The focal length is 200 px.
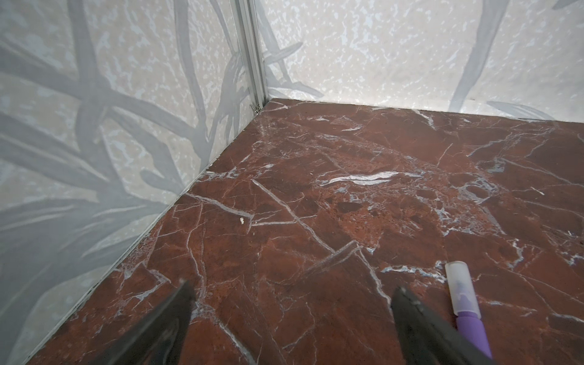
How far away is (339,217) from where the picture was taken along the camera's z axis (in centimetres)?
22.3

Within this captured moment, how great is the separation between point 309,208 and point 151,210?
0.233 meters

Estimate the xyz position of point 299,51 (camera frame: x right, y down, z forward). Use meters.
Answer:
(0.017, -0.240, 0.405)

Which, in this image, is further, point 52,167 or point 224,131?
point 224,131

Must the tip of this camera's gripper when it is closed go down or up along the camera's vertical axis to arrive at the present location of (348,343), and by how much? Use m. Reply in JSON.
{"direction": "down", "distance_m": 0.059}

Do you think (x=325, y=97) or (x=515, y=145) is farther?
(x=325, y=97)

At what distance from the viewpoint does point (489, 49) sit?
0.307 meters

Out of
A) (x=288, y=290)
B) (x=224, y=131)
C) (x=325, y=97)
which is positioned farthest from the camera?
(x=325, y=97)

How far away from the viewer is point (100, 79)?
22.3cm

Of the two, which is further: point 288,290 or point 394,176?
point 394,176

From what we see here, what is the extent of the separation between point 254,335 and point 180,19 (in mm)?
377

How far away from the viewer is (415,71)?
35.7cm

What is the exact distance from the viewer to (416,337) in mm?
78

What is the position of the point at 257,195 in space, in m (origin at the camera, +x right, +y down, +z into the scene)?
(-0.042, 0.016, 0.257)

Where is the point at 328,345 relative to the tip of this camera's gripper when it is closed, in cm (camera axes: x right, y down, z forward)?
(2.7, 6.1, 5.3)

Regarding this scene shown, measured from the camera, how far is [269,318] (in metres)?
0.164

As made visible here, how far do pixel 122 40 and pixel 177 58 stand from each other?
0.071 meters

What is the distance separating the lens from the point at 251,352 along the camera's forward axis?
0.150m

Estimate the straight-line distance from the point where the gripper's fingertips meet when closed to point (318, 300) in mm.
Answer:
88

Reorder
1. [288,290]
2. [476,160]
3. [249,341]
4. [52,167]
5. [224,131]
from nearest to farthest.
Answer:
[249,341] → [288,290] → [52,167] → [476,160] → [224,131]

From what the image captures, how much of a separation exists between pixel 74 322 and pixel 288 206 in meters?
0.212

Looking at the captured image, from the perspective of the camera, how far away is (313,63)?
16.11 inches

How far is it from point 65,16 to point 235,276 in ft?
0.911

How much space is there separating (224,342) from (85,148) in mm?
237

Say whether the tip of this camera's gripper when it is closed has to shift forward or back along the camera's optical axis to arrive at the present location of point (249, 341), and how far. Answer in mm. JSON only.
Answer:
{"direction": "forward", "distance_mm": 60}

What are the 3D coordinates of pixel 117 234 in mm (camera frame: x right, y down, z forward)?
(-222, 63, 262)

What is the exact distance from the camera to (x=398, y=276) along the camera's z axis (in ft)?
0.577
